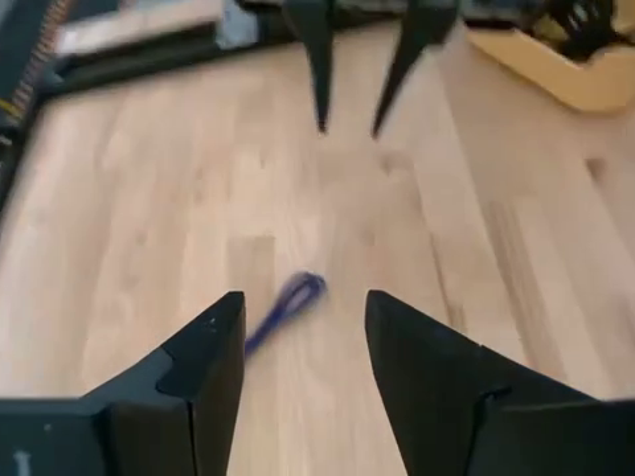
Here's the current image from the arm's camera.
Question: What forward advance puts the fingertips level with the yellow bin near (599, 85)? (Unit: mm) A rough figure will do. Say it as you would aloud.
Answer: two hundred eighty-nine millimetres

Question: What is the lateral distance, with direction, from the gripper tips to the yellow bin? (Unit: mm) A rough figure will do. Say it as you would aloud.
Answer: two hundred seventy millimetres right

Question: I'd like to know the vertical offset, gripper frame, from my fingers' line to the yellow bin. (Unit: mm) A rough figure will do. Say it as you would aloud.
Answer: fifty-eight millimetres up

